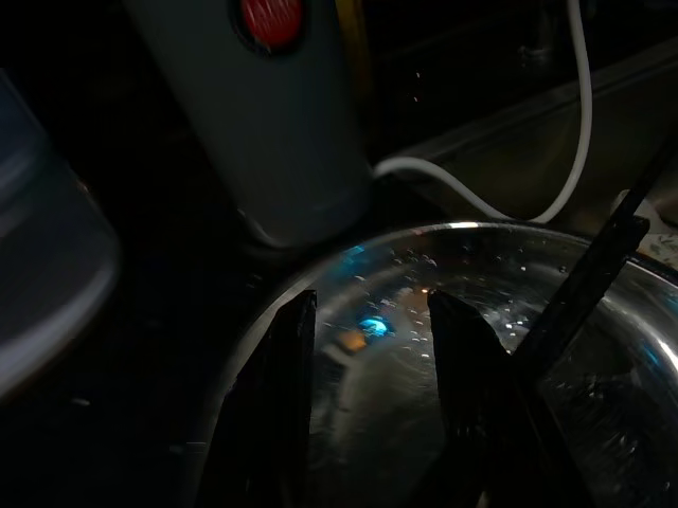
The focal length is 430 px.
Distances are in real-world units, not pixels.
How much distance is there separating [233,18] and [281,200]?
4.78 inches

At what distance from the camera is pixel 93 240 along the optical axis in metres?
0.32

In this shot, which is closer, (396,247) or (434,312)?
(434,312)

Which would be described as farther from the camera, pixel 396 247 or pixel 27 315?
pixel 27 315

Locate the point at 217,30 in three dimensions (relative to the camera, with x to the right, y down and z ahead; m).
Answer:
(-0.064, -0.123, 0.225)

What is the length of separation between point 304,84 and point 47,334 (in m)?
0.23

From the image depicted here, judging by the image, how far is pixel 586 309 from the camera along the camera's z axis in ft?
0.39

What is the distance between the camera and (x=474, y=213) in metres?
0.44

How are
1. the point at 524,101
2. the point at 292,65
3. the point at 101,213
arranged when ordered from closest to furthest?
1. the point at 292,65
2. the point at 101,213
3. the point at 524,101

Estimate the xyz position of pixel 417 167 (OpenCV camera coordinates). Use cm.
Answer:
(7.6, -8.3, 39.1)

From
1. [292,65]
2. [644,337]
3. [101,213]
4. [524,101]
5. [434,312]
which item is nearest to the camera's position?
[434,312]

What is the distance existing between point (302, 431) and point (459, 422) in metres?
0.03

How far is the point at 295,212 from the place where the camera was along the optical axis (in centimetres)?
31.2

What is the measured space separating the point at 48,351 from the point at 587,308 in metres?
0.31

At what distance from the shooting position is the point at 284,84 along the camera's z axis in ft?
0.82

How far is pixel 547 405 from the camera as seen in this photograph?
2.74 inches

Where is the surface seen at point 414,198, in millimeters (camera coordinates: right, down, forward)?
(66, -49, 352)

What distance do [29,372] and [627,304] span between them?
13.33 inches

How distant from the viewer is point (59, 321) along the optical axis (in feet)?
0.93

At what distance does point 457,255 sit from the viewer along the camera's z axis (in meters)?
0.19

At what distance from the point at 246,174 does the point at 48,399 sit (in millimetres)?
198

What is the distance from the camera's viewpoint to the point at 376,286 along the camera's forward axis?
19.4 cm

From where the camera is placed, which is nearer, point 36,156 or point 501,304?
point 501,304
